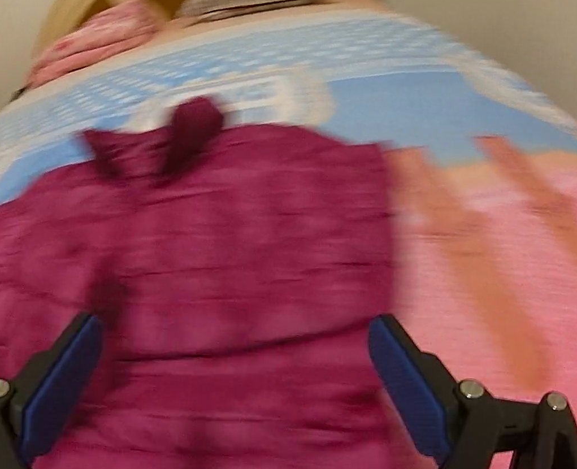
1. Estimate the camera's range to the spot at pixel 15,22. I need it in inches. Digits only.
48.4
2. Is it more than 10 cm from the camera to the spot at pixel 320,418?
yes
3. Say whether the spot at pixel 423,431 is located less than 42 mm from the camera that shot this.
no
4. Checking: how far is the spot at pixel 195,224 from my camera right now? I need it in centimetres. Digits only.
25.8
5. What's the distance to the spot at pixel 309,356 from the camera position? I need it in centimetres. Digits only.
18.2
